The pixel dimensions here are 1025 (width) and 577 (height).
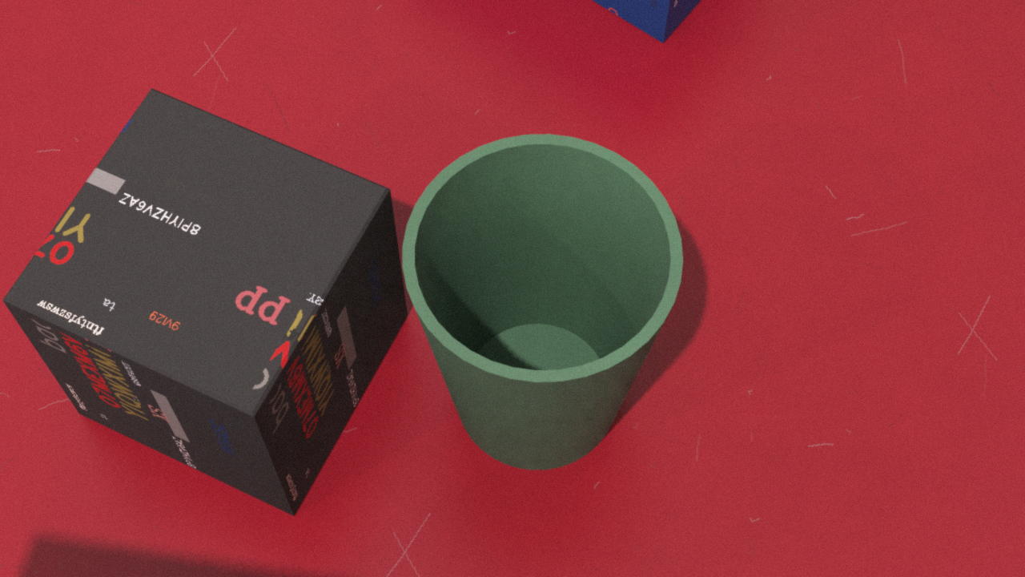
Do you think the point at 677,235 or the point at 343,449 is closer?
the point at 677,235

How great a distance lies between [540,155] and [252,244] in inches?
2.99

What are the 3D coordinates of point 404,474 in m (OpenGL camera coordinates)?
(-0.031, -0.053, -0.432)

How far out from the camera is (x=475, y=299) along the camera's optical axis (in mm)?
424

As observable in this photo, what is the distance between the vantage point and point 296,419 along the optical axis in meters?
0.39

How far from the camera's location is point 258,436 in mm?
371

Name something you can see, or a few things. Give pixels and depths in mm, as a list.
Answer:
- box (217,297): 372 mm

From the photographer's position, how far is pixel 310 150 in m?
0.48

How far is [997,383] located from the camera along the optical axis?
17.52 inches

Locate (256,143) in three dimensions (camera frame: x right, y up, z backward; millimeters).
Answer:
(-66, 37, -392)

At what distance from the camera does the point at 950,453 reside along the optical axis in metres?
0.43

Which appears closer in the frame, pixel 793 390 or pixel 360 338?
pixel 360 338

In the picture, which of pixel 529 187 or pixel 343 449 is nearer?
pixel 529 187

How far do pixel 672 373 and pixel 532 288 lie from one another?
5.0cm

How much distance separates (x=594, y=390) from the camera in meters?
0.37

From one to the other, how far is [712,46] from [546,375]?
188mm

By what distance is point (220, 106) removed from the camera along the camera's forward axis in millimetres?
488

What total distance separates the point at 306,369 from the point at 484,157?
0.07 m
